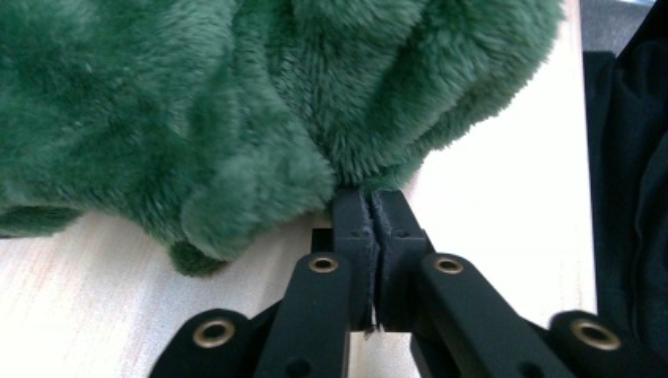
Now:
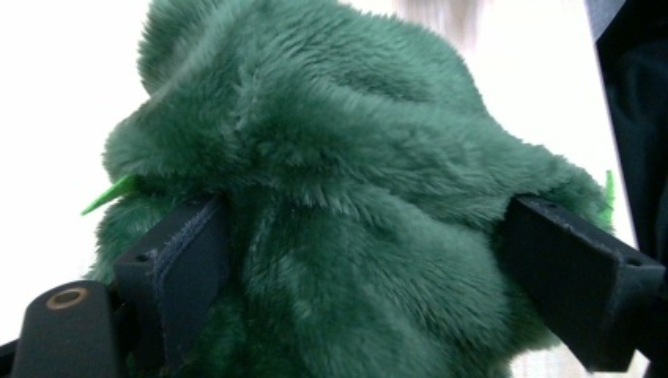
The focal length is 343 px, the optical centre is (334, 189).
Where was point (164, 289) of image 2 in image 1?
on the gripper
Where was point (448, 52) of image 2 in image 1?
out of view
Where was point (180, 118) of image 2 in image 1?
out of view
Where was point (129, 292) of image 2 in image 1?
on the gripper
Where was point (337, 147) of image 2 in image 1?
out of view
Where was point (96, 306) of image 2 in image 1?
on the gripper
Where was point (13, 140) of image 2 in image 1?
out of view
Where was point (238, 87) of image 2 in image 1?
out of view
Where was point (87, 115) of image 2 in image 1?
out of view
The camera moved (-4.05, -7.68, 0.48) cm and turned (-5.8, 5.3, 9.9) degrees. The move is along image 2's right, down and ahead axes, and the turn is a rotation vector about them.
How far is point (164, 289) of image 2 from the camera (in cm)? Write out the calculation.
In image 1: it moves with the camera, so can't triangulate
Estimated depth ~ 6.5 cm
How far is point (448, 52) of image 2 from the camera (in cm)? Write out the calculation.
In image 1: out of view, so can't triangulate
Estimated depth ~ 9.3 cm
